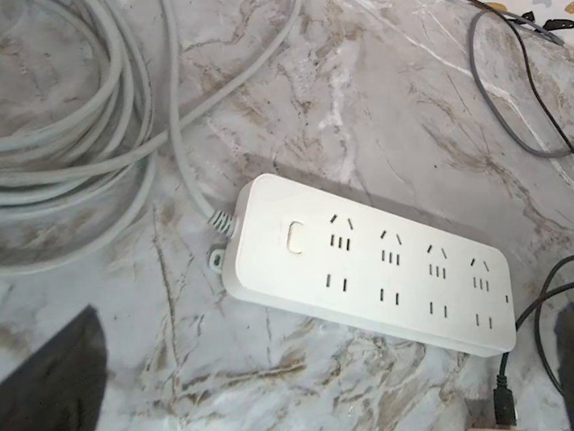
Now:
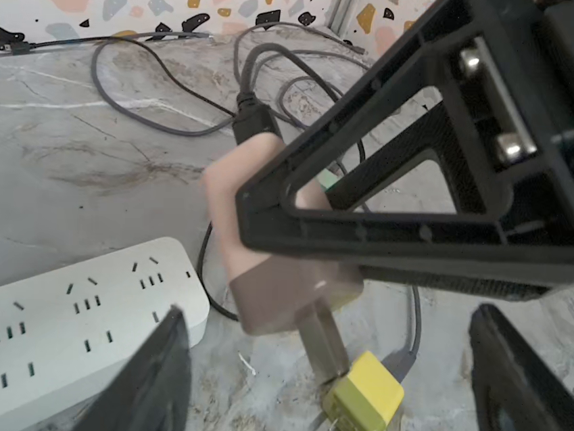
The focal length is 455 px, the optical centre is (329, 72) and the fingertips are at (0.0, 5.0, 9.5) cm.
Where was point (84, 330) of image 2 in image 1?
[431, 292]
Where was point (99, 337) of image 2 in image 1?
[438, 306]
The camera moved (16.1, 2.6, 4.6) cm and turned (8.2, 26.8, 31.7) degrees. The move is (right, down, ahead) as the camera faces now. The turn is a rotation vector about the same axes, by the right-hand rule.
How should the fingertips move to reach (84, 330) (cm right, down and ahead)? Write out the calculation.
Same point in image 1: (431, 292)
Lens distortion: small
Corrected for the turn = (431, 292) rotated by (-8.2, -26.8, -31.7) degrees = (347, 329)
Parallax in x = 347 − 84 = 263 px
Pixels from centre = 347 − 329 = 18 px
Depth = (focal length × move right − pixels from centre × move ahead) / parallax = (455 × 16.1 − 18 × 4.6) / 263 = (7325.5 − 82.8) / 263 = 7242.7 / 263 = 27.5 cm
Right of the camera ≈ -14.7 cm
Down from the camera ≈ 14.5 cm
Offset = (right, down, depth) − fingertips = (-14.7, 14.5, 27.5) − (0.0, 5.0, 9.5) = (-14.7, 9.5, 18.0) cm
Would the fingertips close on that exact spot? no
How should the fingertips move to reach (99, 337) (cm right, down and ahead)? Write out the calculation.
Same point in image 1: (438, 306)
Lens distortion: small
Corrected for the turn = (438, 306) rotated by (-8.2, -26.8, -31.7) degrees = (360, 335)
Parallax in x = 360 − 99 = 261 px
Pixels from centre = 360 − 329 = 31 px
Depth = (focal length × move right − pixels from centre × move ahead) / parallax = (455 × 16.1 − 31 × 4.6) / 261 = (7325.5 − 142.6) / 261 = 7182.9 / 261 = 27.5 cm
Right of the camera ≈ -13.9 cm
Down from the camera ≈ 14.9 cm
Offset = (right, down, depth) − fingertips = (-13.9, 14.9, 27.5) − (0.0, 5.0, 9.5) = (-13.9, 9.9, 18.0) cm
Would the fingertips close on that exact spot? no
